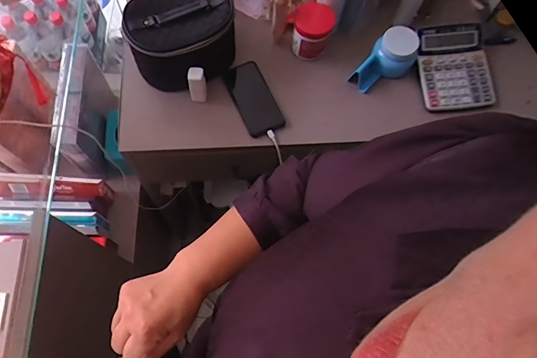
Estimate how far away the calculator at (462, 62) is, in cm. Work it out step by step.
Opposite edges: (457, 23), (457, 110)
Real size: about 17.3 cm
Size in the image = 110 - 23 = 87 px
Focal length: about 380 px
Distance = focal length * real size / size in the image = 380 * 17.3 / 87 = 75.6 cm
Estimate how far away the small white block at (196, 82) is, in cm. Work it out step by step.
Opposite edges: (194, 67), (200, 102)
Real size: about 7.1 cm
Size in the image = sqrt((200 - 194)^2 + (102 - 67)^2) = 36 px
Distance = focal length * real size / size in the image = 380 * 7.1 / 36 = 74.9 cm
